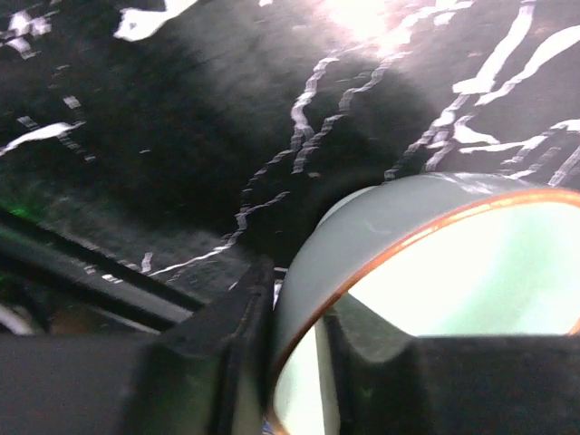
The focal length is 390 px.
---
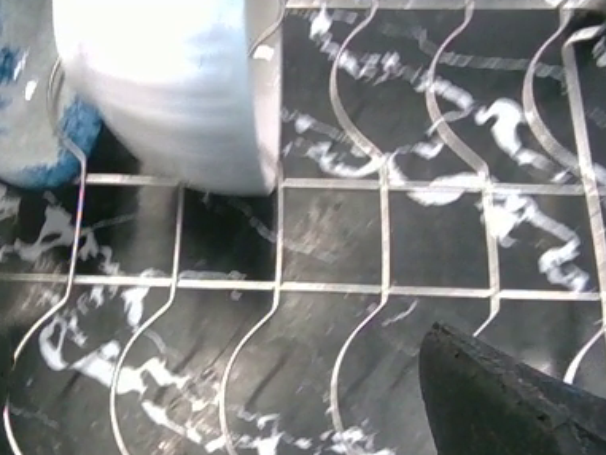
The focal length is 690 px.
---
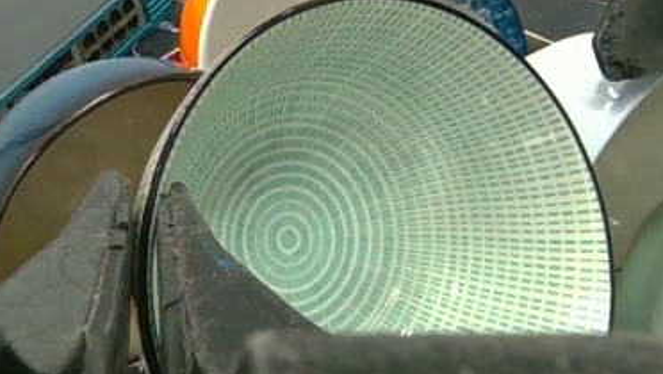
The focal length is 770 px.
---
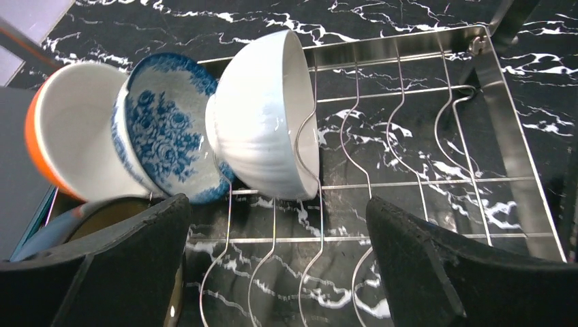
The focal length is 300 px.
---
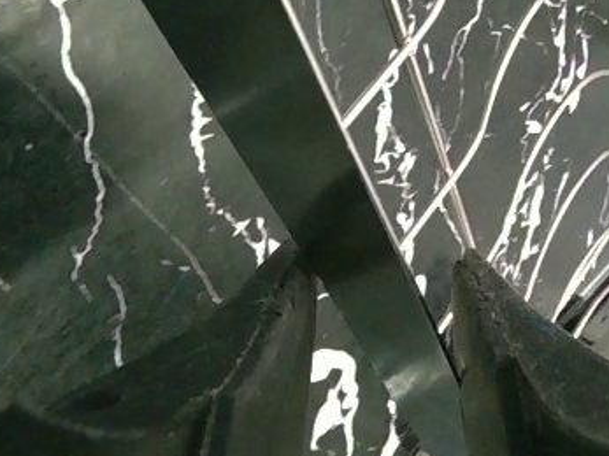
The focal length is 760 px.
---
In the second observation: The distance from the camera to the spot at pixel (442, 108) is 0.33 m.
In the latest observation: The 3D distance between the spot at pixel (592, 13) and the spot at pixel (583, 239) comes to 0.14 m.
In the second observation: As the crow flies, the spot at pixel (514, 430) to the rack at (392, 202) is 0.21 m.
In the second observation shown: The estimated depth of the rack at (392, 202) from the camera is 0.31 m.
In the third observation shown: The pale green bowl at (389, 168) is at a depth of 0.19 m.
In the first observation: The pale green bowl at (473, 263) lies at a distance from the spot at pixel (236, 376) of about 0.13 m.
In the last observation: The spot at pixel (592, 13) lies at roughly 0.29 m from the camera.
